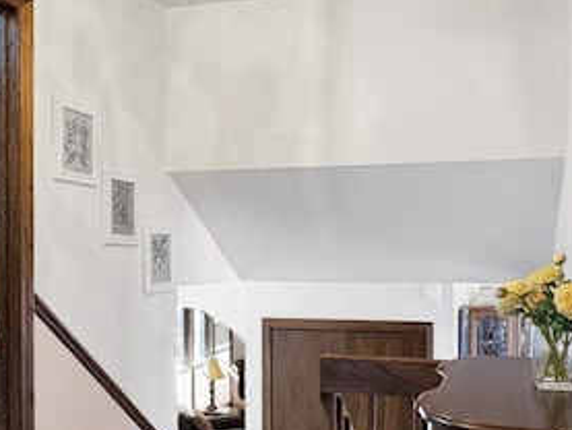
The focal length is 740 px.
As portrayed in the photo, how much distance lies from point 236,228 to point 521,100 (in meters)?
1.74

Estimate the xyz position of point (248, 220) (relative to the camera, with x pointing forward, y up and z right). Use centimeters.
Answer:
(428, -4, -21)

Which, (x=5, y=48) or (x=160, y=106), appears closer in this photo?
(x=5, y=48)

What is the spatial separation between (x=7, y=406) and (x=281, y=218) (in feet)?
6.61

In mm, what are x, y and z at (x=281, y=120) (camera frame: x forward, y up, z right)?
(3743, 446, -22)

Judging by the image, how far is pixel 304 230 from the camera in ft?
14.4

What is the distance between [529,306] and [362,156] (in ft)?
6.49

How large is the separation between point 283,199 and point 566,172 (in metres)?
1.42

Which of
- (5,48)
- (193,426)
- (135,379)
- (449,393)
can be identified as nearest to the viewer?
(449,393)

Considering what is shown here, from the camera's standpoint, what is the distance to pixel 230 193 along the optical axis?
13.2 feet

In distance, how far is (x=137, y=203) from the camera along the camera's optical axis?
141 inches

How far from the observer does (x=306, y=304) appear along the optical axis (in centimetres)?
587

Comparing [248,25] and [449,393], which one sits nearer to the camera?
[449,393]

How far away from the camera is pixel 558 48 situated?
11.2ft

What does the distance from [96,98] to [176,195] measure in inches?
34.8

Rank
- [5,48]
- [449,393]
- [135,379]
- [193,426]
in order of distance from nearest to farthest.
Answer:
1. [449,393]
2. [5,48]
3. [135,379]
4. [193,426]

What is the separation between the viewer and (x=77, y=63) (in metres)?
3.16

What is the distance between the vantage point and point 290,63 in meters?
3.73

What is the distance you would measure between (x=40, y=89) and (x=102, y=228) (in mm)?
653

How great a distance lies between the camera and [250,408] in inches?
236

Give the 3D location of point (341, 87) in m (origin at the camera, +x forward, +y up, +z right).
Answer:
(3.67, 0.59, 0.26)

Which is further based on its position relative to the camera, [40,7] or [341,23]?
[341,23]

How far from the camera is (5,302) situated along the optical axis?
269 centimetres
